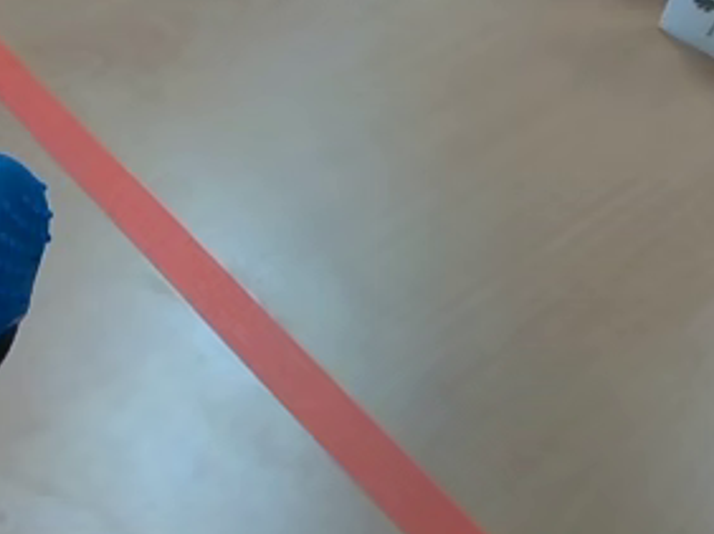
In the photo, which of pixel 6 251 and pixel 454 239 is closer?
pixel 6 251

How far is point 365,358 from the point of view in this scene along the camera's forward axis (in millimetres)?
348

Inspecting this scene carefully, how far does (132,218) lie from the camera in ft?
1.218

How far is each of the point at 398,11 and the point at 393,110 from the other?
0.070 metres

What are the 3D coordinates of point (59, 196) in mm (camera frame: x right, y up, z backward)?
(-112, 27, -374)

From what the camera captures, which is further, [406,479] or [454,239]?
[454,239]

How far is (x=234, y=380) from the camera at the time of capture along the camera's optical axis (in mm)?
336

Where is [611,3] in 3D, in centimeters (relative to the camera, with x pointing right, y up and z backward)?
(13.1, 13.5, -49.8)

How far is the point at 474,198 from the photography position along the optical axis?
0.400 metres

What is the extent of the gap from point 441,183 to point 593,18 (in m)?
0.150

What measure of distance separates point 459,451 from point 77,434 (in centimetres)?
12.1

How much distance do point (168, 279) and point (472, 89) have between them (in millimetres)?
168

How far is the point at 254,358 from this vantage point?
1.121 ft

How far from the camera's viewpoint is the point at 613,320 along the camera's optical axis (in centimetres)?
37.2

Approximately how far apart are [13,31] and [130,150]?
0.089 metres

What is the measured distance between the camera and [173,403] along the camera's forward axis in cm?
32.7

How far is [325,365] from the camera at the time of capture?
343mm

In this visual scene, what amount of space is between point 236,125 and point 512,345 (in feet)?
0.474

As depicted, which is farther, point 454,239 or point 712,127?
point 712,127

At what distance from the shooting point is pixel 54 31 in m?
0.429

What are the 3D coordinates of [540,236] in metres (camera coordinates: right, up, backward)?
(0.072, 0.012, -0.392)

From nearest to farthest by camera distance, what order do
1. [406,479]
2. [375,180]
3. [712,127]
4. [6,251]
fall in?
1. [6,251]
2. [406,479]
3. [375,180]
4. [712,127]

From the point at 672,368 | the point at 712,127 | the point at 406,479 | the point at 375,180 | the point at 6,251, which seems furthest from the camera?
the point at 712,127
